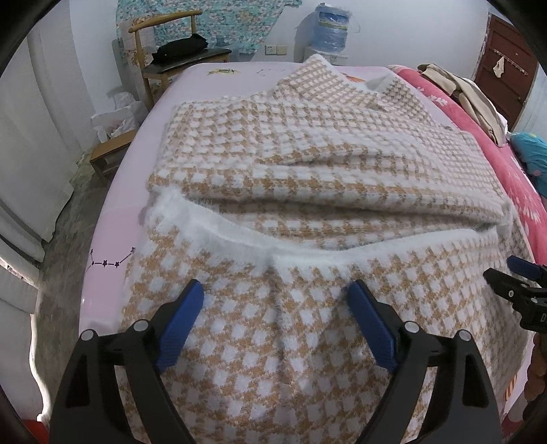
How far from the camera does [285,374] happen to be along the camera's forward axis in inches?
3.36

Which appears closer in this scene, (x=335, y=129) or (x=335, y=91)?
(x=335, y=129)

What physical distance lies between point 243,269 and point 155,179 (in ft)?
0.267

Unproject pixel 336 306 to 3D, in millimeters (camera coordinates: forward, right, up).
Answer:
(101, 33, -39)

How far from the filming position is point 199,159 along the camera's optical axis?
13.4cm

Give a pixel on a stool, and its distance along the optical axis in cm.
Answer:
(109, 153), 67.6 cm

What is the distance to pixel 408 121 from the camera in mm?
194

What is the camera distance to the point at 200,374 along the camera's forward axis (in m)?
0.080

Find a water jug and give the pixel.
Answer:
[331,27]

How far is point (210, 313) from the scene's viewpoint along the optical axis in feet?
0.322

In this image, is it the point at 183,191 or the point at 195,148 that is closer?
the point at 183,191

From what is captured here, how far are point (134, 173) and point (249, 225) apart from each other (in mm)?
149

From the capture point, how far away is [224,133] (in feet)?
0.504

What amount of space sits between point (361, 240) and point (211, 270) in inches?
3.54

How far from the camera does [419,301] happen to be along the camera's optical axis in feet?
0.306

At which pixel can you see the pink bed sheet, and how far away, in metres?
(116, 218), 0.148 metres

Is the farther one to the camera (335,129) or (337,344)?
(335,129)

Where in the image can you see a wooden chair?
[149,23]

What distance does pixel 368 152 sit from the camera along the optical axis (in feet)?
0.459

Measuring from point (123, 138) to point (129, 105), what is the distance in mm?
532

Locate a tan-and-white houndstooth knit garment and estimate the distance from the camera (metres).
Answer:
[307,164], 0.138 metres

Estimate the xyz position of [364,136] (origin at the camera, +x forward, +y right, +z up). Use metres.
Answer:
(0.159, 0.080, 0.083)
